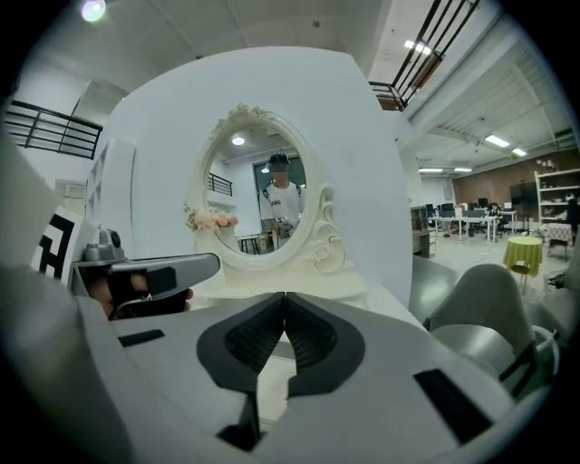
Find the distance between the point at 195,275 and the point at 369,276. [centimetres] 55.9 cm
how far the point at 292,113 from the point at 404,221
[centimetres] 62.8 cm
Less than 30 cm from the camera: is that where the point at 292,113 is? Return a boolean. False
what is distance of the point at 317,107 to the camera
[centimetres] 45.4 cm
